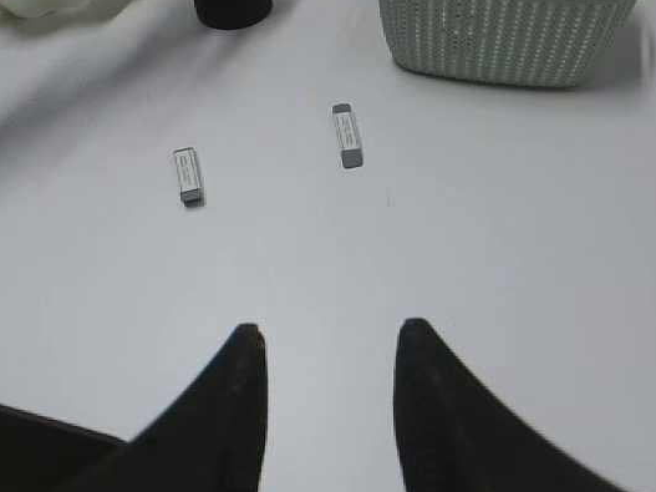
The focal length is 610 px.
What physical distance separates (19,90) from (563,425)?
498mm

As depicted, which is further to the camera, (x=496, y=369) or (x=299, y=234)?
(x=299, y=234)

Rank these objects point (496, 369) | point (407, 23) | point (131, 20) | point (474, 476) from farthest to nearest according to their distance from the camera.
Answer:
point (131, 20) > point (407, 23) > point (496, 369) > point (474, 476)

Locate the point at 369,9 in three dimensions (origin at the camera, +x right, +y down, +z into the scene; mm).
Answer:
(38, -221, 572)

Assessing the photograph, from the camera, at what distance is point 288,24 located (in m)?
0.57

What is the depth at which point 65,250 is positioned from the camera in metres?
0.42

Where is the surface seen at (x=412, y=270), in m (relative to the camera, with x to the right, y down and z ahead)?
(0.054, 0.016, 0.391)

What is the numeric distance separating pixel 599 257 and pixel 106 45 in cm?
45.5

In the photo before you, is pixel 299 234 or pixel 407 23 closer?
pixel 299 234

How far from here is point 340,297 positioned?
38.3 cm

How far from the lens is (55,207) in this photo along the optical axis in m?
0.45

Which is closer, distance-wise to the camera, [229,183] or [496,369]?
[496,369]

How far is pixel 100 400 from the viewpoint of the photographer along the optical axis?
1.161 feet

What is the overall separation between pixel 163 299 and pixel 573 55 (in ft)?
1.12

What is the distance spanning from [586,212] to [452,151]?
0.341 feet

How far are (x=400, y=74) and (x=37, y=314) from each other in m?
0.33

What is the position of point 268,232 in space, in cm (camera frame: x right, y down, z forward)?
(-4.1, -0.9, 41.9)

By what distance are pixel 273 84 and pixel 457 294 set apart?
251 mm

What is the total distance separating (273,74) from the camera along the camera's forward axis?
0.53m

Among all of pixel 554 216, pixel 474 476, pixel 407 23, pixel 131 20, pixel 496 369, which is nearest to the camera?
pixel 474 476

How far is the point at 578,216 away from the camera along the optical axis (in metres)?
0.41

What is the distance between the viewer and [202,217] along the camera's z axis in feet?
1.42

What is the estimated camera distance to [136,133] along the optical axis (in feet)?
1.60
